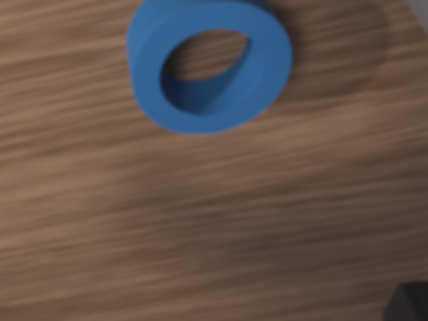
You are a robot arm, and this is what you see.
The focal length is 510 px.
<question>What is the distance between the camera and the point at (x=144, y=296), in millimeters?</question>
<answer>Approximately 277 millimeters.</answer>
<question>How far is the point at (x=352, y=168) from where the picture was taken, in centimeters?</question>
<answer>Approximately 23.4 centimeters.</answer>
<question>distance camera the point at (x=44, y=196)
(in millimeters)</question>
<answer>Approximately 206 millimeters.</answer>
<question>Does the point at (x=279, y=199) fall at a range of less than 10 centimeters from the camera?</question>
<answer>No.</answer>
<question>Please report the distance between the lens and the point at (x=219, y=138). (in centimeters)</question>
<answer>Approximately 20.3 centimeters.</answer>
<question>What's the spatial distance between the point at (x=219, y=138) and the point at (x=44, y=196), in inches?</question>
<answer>Approximately 3.0 inches.</answer>
